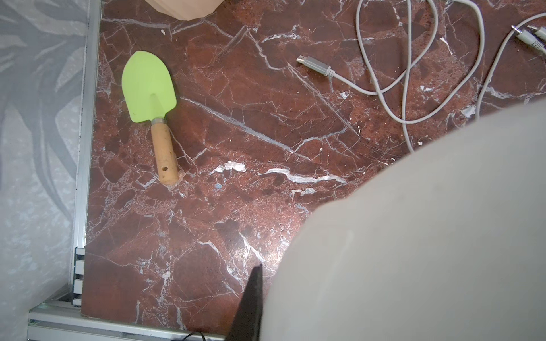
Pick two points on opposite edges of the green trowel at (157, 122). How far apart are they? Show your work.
Actual size ≈ 19.5 cm
Edges: (136, 51), (175, 182)
Size in pixels = sqrt((175 - 136)^2 + (182 - 51)^2) = 137 px
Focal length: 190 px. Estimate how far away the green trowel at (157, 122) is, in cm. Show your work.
Depth = focal length * actual size / size in pixels = 190 * 19.5 / 137 = 27.0 cm
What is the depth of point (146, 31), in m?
0.29
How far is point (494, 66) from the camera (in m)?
0.26
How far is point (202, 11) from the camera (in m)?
0.27
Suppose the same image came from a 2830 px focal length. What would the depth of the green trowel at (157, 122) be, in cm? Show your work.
Depth = focal length * actual size / size in pixels = 2830 * 19.5 / 137 = 402.8 cm
